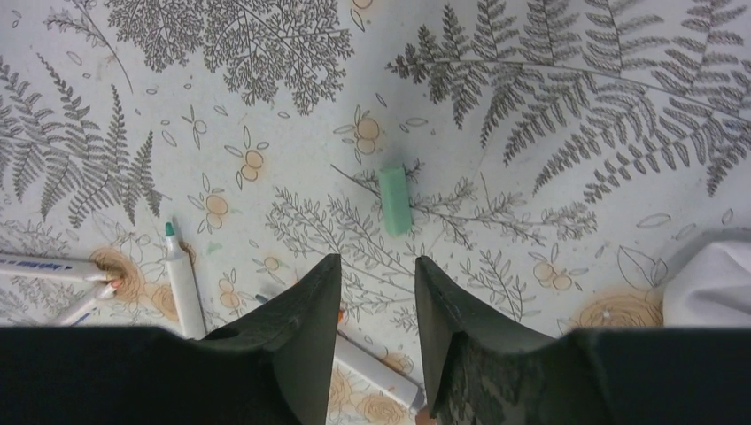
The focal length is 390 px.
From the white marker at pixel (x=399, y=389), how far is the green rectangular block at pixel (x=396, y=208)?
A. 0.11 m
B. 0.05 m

A

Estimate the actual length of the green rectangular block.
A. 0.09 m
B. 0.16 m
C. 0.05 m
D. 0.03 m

D

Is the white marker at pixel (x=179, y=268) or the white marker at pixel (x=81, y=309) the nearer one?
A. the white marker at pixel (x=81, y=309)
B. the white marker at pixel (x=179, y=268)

B

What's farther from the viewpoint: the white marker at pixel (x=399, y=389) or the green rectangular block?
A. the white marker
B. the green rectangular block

A

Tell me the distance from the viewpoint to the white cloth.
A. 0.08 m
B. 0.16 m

B

